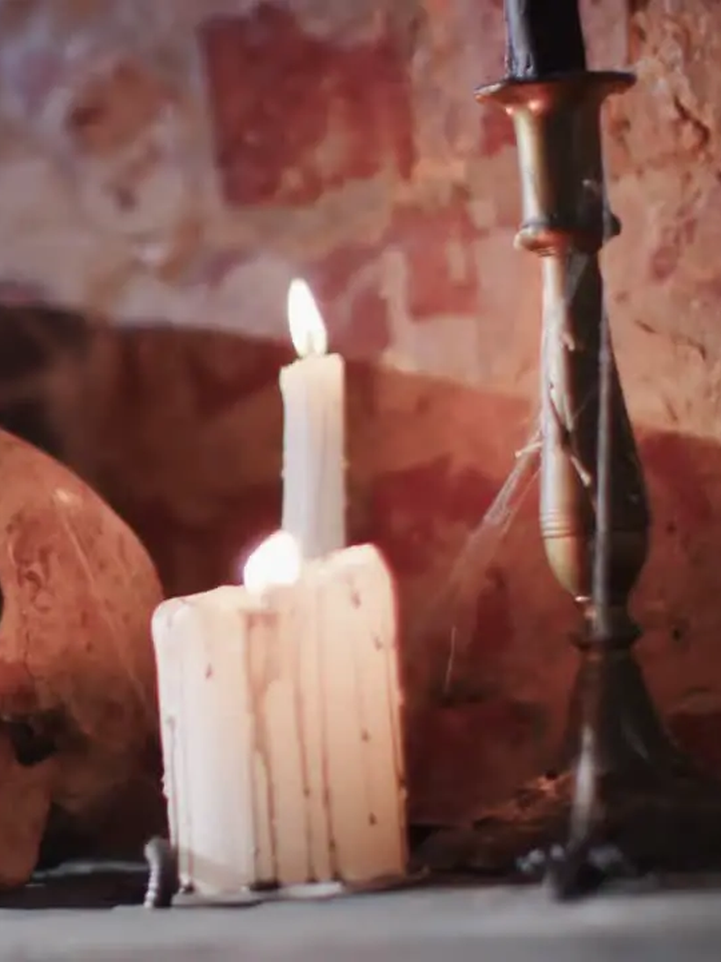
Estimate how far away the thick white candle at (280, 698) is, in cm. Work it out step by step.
Endpoints: (280, 540), (280, 887)
True span ≈ 11.3 cm
Span in the image = 887 - 540 = 347 px
Focal length ≈ 3850 px
Distance from the camera = focal length · true span / span in the image = 3850 · 11.3 / 347 = 125.4 cm
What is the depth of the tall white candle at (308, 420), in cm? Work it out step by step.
Endpoints: (306, 281), (310, 559)
True span ≈ 9.3 cm
Span in the image = √((310 - 306)² + (559 - 281)²) = 278 px
Distance from the camera = focal length · true span / span in the image = 3850 · 9.3 / 278 = 128.8 cm
